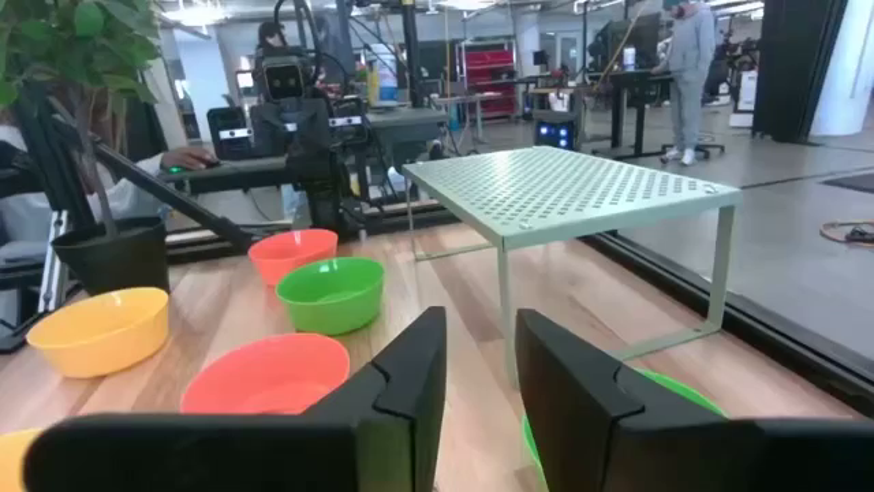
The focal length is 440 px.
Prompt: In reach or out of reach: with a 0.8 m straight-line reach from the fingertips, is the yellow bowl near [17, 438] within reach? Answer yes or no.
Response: Yes.

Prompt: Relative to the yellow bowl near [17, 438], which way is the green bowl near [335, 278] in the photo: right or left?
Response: right

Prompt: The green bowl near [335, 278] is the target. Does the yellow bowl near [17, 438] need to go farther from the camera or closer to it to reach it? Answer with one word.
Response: farther

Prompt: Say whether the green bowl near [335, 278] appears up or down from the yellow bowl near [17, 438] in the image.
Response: up

